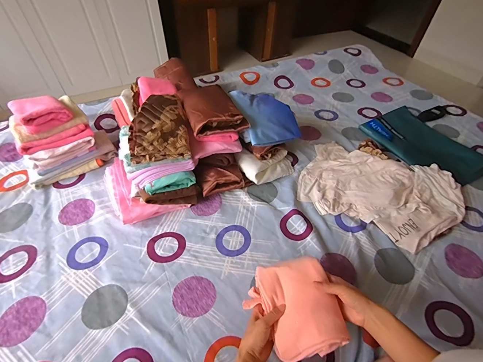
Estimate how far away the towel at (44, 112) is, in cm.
73.3
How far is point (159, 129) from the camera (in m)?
0.67
